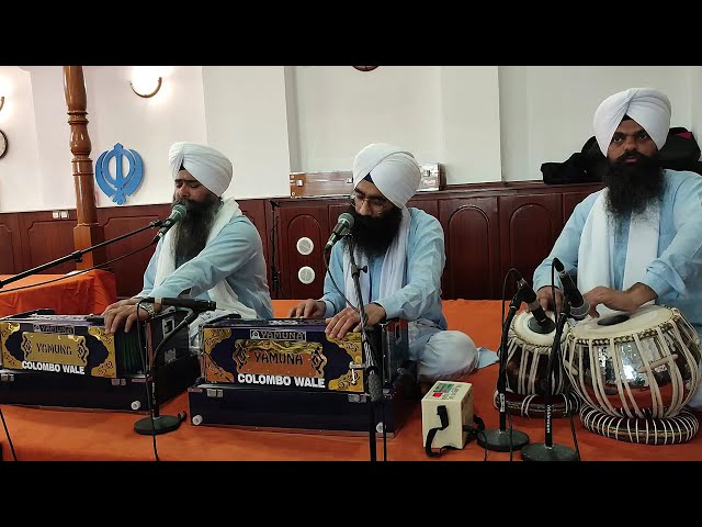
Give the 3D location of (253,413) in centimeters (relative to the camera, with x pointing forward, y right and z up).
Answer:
(212, -34, -52)

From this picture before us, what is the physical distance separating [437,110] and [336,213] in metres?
1.47

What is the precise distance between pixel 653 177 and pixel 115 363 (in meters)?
2.15

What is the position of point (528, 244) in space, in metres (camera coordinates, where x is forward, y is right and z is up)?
(5.05, 1.47, 0.16)

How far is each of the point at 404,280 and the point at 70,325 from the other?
1.32 meters

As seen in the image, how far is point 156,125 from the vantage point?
7.00 m

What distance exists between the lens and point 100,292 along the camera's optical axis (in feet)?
15.7

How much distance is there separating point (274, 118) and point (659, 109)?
4.46 metres

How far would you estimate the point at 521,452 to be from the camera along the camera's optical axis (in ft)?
5.97

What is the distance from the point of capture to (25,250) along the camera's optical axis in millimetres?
7461

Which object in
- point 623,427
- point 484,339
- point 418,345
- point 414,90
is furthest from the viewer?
point 414,90

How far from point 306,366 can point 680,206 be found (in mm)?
1492

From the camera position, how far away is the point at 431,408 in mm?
1908

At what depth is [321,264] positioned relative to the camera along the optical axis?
5551mm

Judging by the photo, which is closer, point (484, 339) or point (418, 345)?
point (418, 345)

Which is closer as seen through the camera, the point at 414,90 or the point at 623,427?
the point at 623,427

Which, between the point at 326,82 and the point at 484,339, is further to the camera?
the point at 326,82

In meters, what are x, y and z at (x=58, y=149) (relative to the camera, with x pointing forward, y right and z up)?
(7.47, -3.58, 1.39)

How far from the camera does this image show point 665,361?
70.4 inches

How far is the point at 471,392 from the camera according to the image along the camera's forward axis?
205 cm

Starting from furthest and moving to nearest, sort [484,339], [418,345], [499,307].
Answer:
[499,307]
[484,339]
[418,345]

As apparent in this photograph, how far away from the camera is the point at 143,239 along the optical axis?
274 inches

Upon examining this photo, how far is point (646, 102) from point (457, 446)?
4.76 feet
